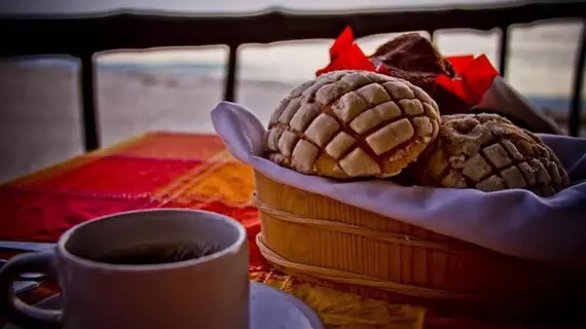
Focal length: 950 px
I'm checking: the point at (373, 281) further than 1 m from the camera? No
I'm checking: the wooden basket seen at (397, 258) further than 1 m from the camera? No
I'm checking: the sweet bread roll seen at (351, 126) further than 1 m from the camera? No
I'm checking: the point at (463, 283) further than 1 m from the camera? No
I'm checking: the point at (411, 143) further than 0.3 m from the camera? Yes
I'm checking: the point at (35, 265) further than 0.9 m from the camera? No
